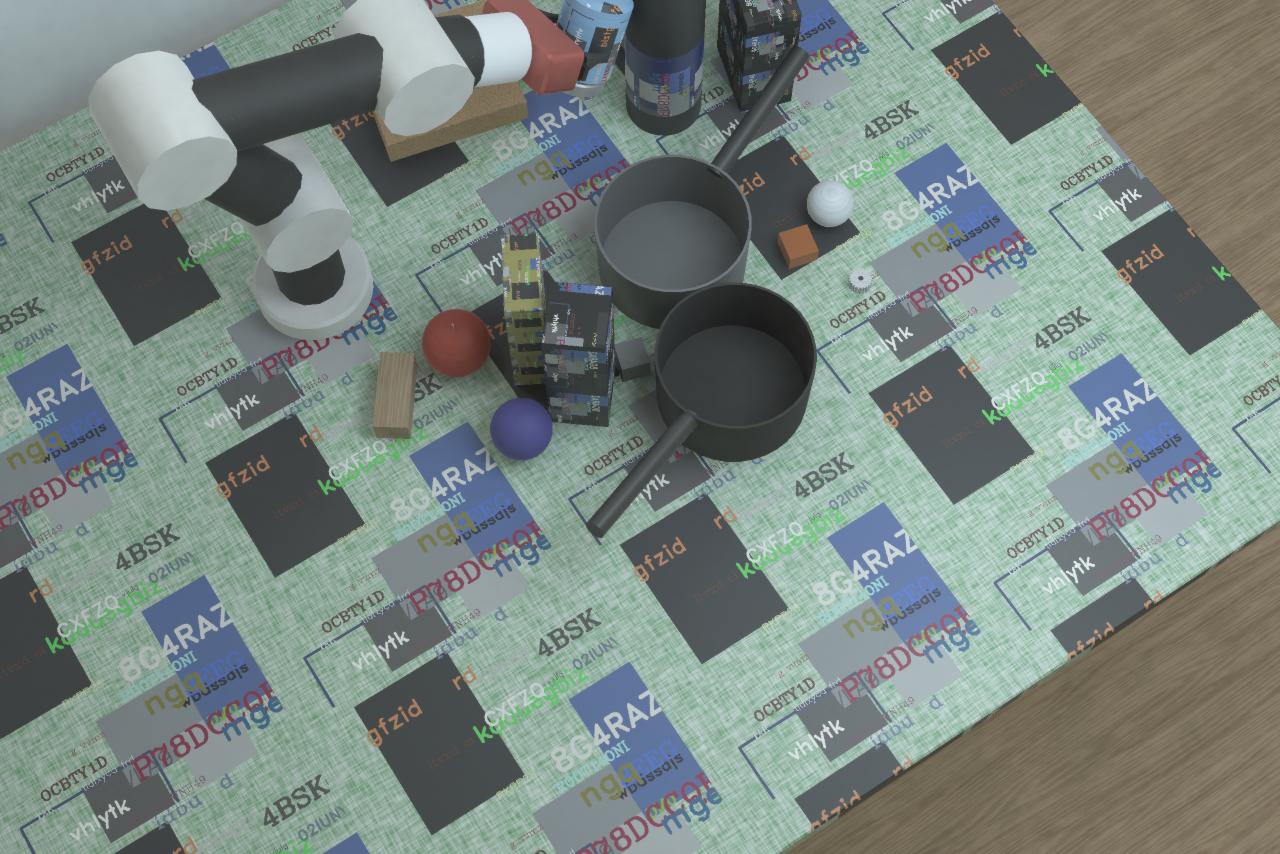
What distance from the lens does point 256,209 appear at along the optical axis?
1931 mm

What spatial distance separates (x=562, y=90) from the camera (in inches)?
78.86

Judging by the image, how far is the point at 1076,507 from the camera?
208.7 centimetres

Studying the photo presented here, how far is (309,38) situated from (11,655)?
0.801 m

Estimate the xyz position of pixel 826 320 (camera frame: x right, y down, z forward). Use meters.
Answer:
(0.206, -0.118, 2.177)

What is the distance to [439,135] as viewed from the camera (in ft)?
7.376

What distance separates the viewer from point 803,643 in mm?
2028

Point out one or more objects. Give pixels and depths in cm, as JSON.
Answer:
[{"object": "gear", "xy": [860, 281], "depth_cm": 218.1}, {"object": "block", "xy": [798, 246], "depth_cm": 219.0}]

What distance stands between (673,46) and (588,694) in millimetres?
695

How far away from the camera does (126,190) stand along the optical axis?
88.46 inches

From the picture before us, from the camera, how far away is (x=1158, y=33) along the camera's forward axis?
10.859ft

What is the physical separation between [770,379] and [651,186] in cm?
25.9

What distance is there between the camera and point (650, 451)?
2.002 m

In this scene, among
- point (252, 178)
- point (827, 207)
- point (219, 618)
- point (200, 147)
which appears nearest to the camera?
point (200, 147)

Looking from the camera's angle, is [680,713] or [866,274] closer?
[680,713]

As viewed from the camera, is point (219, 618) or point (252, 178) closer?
point (252, 178)

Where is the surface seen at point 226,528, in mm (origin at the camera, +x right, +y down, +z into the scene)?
(-437, 107, 2081)

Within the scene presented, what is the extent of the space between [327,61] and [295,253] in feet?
0.774
